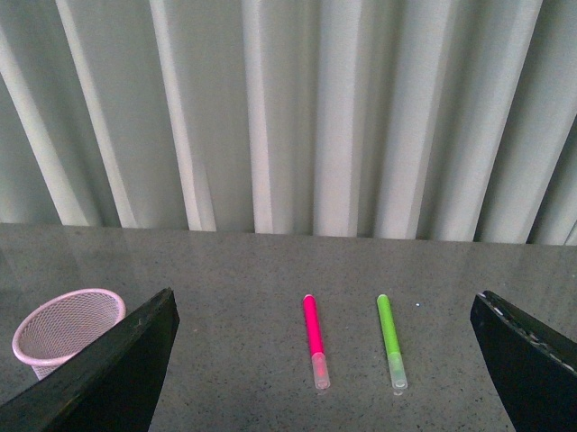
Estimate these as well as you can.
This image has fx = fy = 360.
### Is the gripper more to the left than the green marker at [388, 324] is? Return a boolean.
True

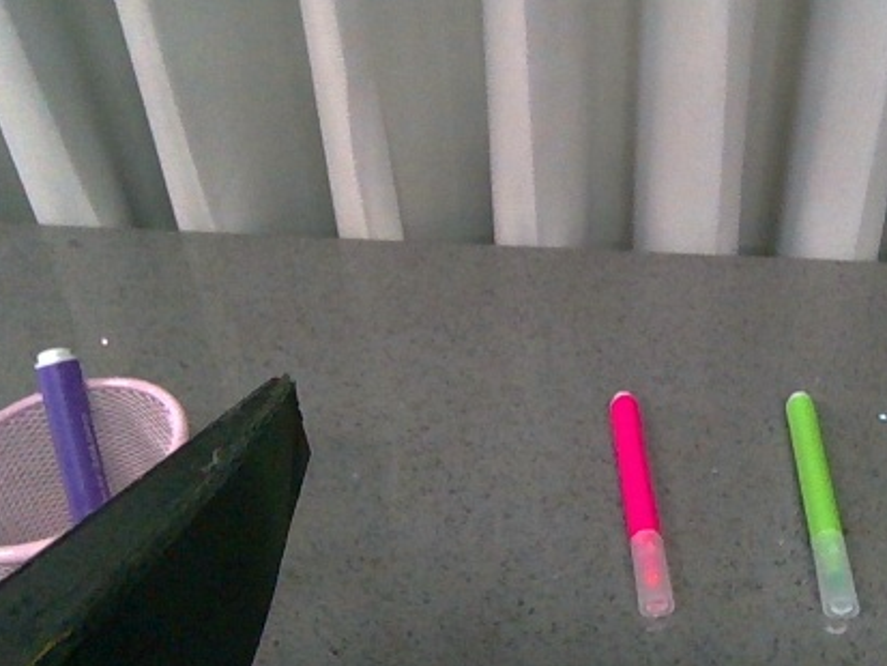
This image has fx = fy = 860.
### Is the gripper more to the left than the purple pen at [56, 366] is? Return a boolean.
False

